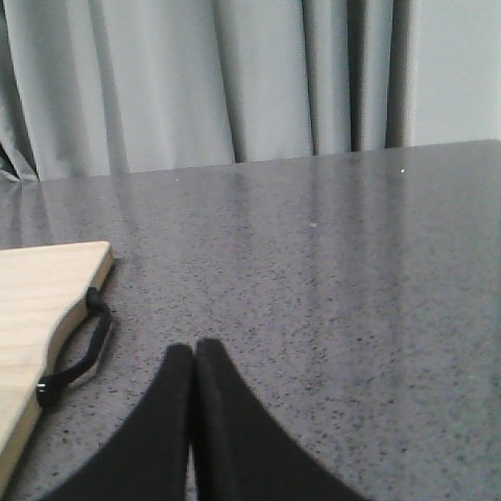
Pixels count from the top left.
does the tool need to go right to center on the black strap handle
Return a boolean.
false

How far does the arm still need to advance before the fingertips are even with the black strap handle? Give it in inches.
~5 inches

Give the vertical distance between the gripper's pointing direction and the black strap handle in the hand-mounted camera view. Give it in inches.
down 4 inches

